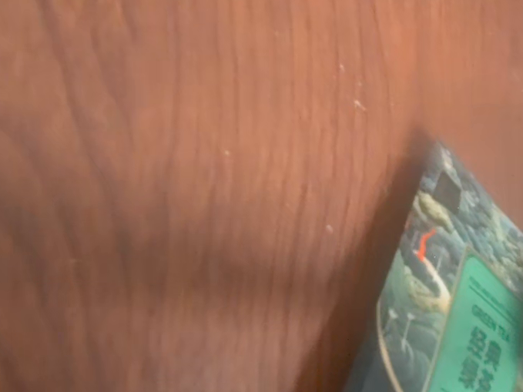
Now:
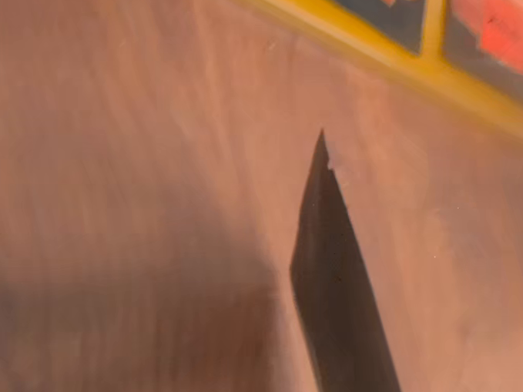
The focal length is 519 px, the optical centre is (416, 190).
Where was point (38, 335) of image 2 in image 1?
[157, 166]
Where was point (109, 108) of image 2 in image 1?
out of view
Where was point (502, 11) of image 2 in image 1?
out of view
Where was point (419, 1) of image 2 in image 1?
out of view
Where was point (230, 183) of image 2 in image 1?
[408, 41]
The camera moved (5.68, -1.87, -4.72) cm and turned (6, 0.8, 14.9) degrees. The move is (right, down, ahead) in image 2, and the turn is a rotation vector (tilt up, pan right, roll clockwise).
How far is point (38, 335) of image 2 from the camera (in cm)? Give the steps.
Same point in image 1: (157, 166)
Lens distortion: small, but non-square pixels can throw off triangulation
Estimated depth: about 14.4 cm
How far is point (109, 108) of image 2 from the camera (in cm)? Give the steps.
Same point in image 1: out of view, so can't triangulate
Estimated depth: about 17.5 cm
